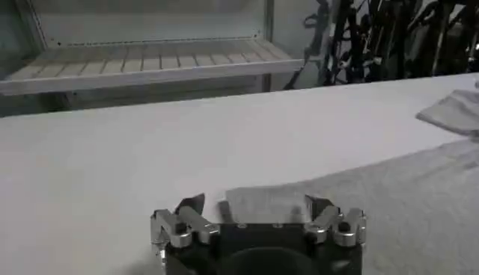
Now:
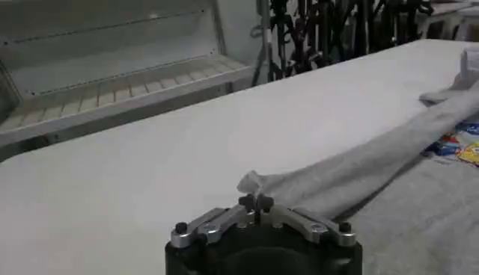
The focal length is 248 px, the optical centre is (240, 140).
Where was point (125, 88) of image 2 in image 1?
[155, 57]
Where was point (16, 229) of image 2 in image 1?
out of view
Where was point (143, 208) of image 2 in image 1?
[141, 249]
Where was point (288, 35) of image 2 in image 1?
[348, 32]
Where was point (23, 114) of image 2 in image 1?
[42, 65]
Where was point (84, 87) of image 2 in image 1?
[112, 47]
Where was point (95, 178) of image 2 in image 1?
[89, 175]
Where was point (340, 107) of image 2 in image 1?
[434, 143]
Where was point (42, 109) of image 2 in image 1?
[63, 63]
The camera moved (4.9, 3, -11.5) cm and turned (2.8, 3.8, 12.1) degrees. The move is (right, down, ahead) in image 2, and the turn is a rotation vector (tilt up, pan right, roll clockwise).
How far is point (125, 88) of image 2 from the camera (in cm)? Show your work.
In image 1: (155, 57)
Lens distortion: small
With the camera's turn undone = (155, 57) rotated by (-2.8, -3.8, -12.1) degrees = (123, 90)
Parallax in x = 123 - 125 = -2 px, too small to triangulate
Depth by eye: about 96.3 cm
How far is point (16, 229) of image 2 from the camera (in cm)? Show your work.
In image 1: out of view, so can't triangulate
Depth by eye: about 29.5 cm
